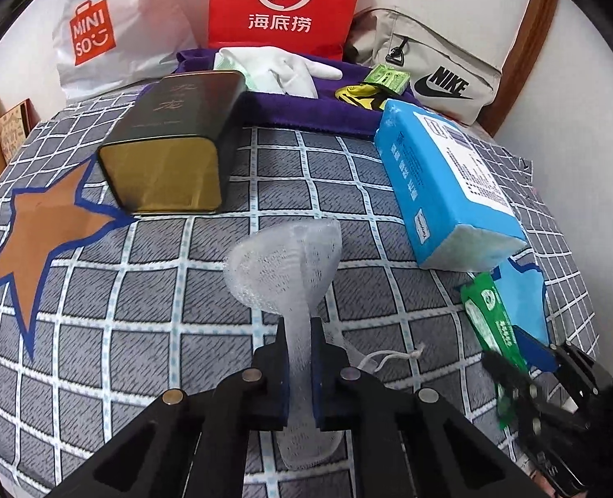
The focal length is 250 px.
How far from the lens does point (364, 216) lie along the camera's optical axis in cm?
18.6

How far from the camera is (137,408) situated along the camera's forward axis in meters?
0.085

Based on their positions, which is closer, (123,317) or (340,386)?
(340,386)

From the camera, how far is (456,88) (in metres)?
0.353

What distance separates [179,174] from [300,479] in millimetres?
176

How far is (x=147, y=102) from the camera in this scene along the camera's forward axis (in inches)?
4.99

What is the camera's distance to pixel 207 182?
0.452 feet

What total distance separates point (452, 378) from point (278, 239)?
13.7cm

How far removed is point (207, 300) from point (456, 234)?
14.8 centimetres

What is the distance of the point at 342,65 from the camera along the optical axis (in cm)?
33.6

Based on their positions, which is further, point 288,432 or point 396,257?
point 396,257

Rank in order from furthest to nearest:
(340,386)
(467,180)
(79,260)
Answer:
(467,180) → (79,260) → (340,386)

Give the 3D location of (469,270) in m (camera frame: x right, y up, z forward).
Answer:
(0.132, -0.016, 0.175)

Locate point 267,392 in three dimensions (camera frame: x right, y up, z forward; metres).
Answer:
(-0.012, -0.044, 0.068)

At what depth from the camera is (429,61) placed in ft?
1.051

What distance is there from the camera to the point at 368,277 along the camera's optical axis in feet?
0.510

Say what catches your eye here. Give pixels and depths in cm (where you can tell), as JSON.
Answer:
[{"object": "white glove", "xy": [285, 71], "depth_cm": 22.4}, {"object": "packet", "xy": [493, 316], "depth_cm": 14.1}, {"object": "orange star", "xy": [46, 221]}, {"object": "mesh bag", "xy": [289, 258]}, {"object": "bed", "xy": [178, 287], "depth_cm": 12.7}]

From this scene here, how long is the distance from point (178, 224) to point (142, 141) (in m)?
0.062
